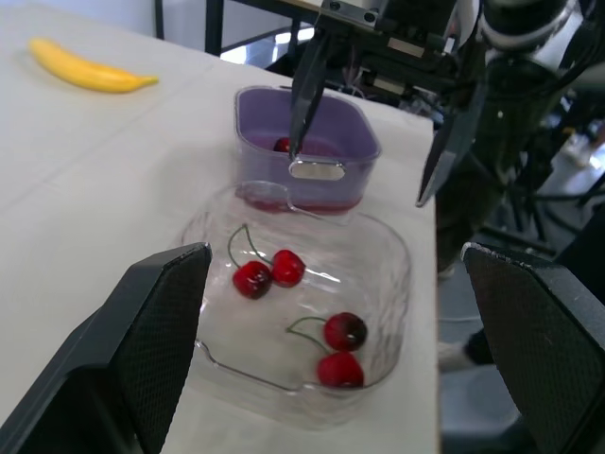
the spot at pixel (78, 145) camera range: 407 mm
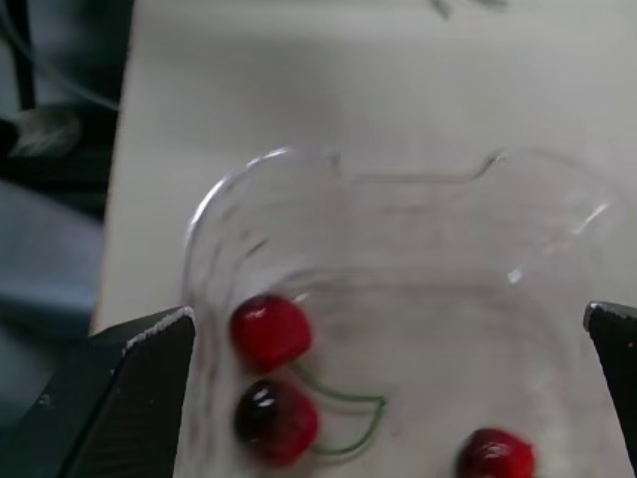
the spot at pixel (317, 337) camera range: 247 mm
